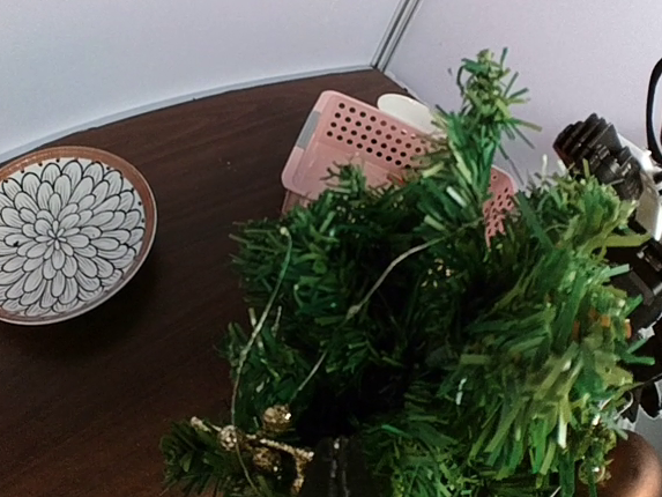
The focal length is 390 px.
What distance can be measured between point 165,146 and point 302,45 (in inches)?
13.23

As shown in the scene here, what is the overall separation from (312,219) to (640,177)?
153 millimetres

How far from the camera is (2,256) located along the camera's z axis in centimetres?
27.6

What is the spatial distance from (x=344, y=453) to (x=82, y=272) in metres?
0.318

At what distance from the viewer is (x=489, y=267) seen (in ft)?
0.375

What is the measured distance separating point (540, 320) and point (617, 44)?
2.271 feet

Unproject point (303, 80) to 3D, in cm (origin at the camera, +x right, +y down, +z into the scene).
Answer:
(-4.9, -29.6, 64.0)

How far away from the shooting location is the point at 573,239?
0.090 m

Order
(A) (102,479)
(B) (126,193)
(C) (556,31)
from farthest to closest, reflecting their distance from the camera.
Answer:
(C) (556,31) > (B) (126,193) > (A) (102,479)

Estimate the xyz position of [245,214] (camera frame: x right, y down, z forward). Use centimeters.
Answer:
(-9.4, -3.7, 41.9)

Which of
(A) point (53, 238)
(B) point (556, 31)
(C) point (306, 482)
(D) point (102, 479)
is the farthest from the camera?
(B) point (556, 31)

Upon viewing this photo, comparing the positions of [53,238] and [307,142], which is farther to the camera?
[307,142]

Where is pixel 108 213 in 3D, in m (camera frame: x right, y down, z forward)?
(-0.224, -0.036, 0.346)

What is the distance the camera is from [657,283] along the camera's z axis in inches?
6.10

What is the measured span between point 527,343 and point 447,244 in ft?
0.147

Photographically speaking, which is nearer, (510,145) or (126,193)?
(126,193)

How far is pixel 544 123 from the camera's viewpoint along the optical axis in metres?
0.635

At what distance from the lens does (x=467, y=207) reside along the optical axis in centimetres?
11.4

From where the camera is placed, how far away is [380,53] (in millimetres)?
792

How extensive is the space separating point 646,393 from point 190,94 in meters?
0.872

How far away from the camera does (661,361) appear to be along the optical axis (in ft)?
1.364

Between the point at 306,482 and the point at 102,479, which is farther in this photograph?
the point at 102,479

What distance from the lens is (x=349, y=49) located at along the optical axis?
0.724m
